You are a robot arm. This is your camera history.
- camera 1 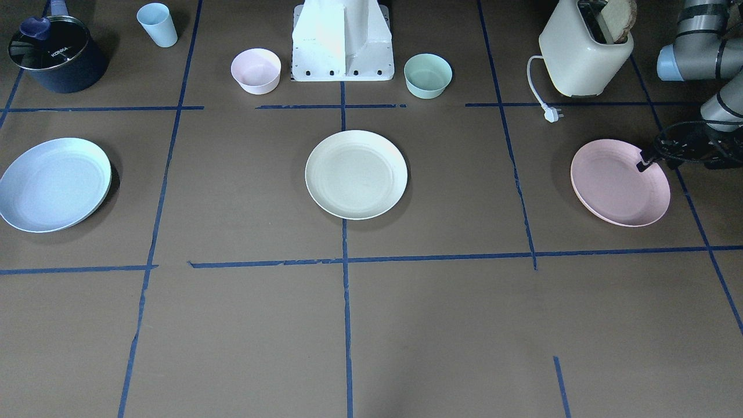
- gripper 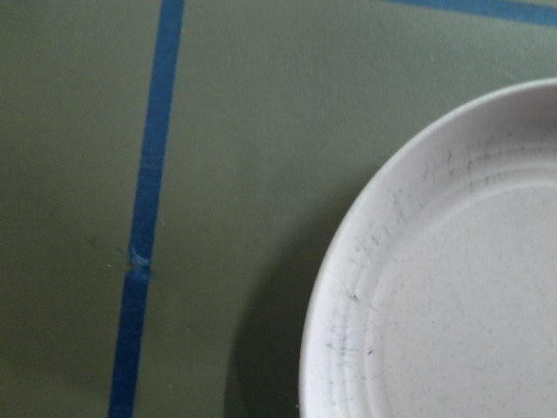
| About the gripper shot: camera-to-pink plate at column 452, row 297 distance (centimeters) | 16.8 |
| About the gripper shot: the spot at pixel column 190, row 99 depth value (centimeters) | 17.6 |
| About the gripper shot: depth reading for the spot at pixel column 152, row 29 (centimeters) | 17.7 |
